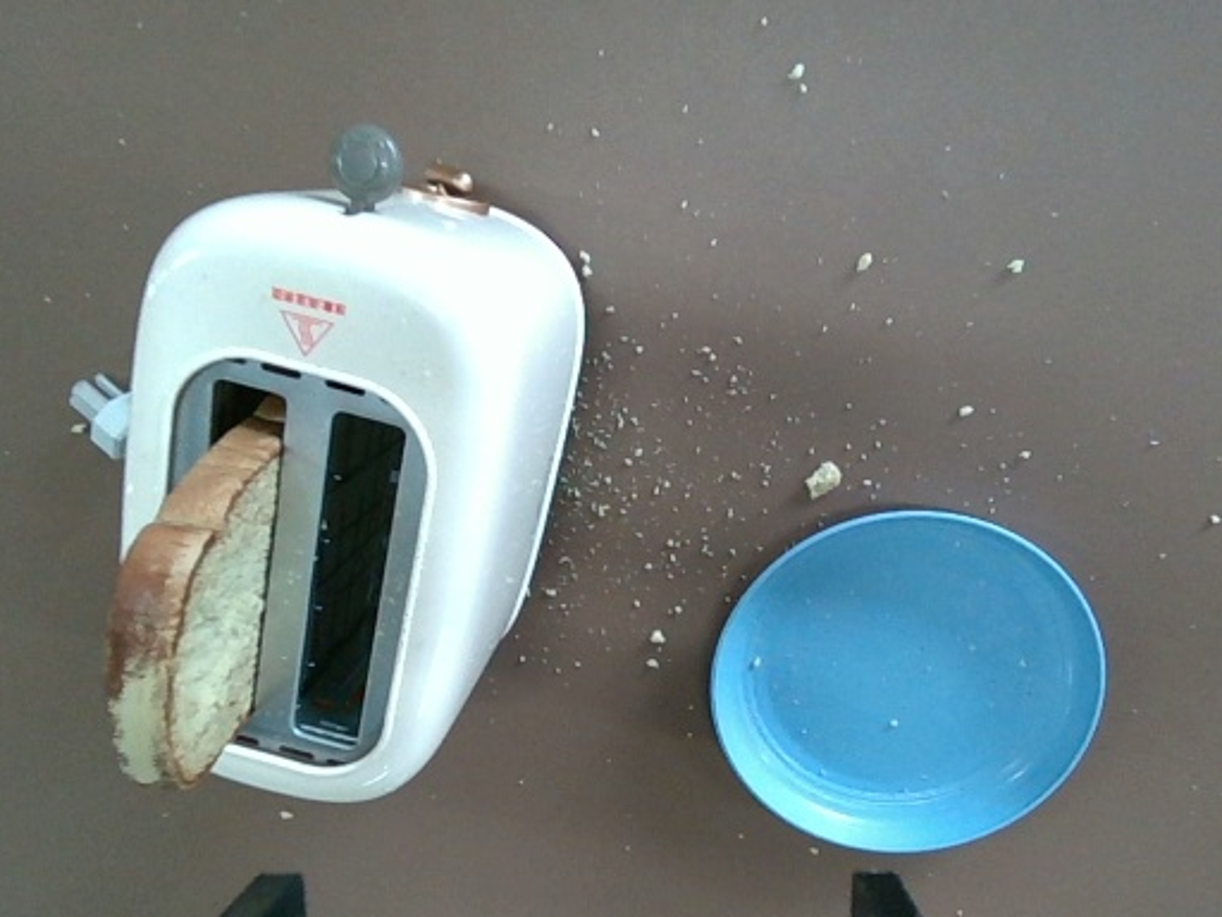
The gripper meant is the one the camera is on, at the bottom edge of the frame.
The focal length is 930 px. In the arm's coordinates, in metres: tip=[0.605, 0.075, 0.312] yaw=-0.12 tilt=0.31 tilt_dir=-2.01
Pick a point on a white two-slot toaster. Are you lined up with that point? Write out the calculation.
White two-slot toaster: pixel (411, 318)
Going straight down, the gripper lands at: (680, 430)
Offset right in the picture: about -0.074 m
Offset up in the picture: about 0.078 m
Picture right, in the arm's axes = (cos(yaw), sin(yaw)) = (cos(-0.12), sin(-0.12)) = (0.993, -0.120)
Picture up, in the arm's axes = (-sin(yaw), cos(yaw)) = (0.120, 0.993)
Move = offset right * picture right + offset up * picture up = -0.074 * (0.993, -0.120) + 0.078 * (0.120, 0.993) = (-0.064, 0.086) m
New position = tip + move = (0.605, 0.075) + (-0.064, 0.086) = (0.541, 0.161) m
Length of the move = sqrt((-0.064)^2 + 0.086^2) = 0.107 m
Lined up (within 0.02 m)? 0.107 >= 0.02, so no
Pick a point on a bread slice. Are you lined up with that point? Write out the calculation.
Bread slice: pixel (189, 598)
Going straight down, the gripper lands at: (680, 430)
Offset right in the picture: about -0.127 m
Offset up in the picture: about 0.010 m (as if seen from straight overhead; perspective puts the point's pixel below the landing spot)
Picture right, in the arm's axes = (cos(yaw), sin(yaw)) = (cos(-0.12), sin(-0.12)) = (0.993, -0.120)
Picture up, in the arm's axes = (-sin(yaw), cos(yaw)) = (0.120, 0.993)
Move = offset right * picture right + offset up * picture up = -0.127 * (0.993, -0.120) + 0.010 * (0.120, 0.993) = (-0.125, 0.025) m
New position = tip + move = (0.605, 0.075) + (-0.125, 0.025) = (0.480, 0.100) m
Length of the move = sqrt((-0.125)^2 + 0.025^2) = 0.127 m
Lined up (within 0.02 m)? 0.127 >= 0.02, so no
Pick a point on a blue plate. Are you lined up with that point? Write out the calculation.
Blue plate: pixel (910, 665)
Going straight down, the gripper lands at: (680, 430)
Offset right in the picture: about 0.121 m
Offset up in the picture: about -0.124 m
Picture right, in the arm's axes = (cos(yaw), sin(yaw)) = (cos(-0.12), sin(-0.12)) = (0.993, -0.120)
Picture up, in the arm's axes = (-sin(yaw), cos(yaw)) = (0.120, 0.993)
Move = offset right * picture right + offset up * picture up = 0.121 * (0.993, -0.120) + (-0.124) * (0.120, 0.993) = (0.105, -0.138) m
New position = tip + move = (0.605, 0.075) + (0.105, -0.138) = (0.710, -0.063) m
Length of the move = sqrt(0.105^2 + (-0.138)^2) = 0.173 m
Lined up (within 0.02 m)? 0.173 >= 0.02, so no
